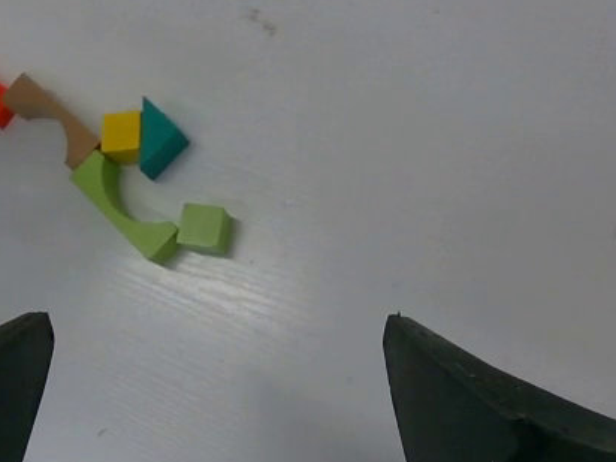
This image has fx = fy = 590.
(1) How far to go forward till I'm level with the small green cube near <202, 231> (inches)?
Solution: 5.6
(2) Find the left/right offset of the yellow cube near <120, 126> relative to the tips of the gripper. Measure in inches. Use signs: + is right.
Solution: -2.6
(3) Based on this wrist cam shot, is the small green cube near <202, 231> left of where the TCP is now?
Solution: yes
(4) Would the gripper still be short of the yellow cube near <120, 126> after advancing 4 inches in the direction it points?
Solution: yes
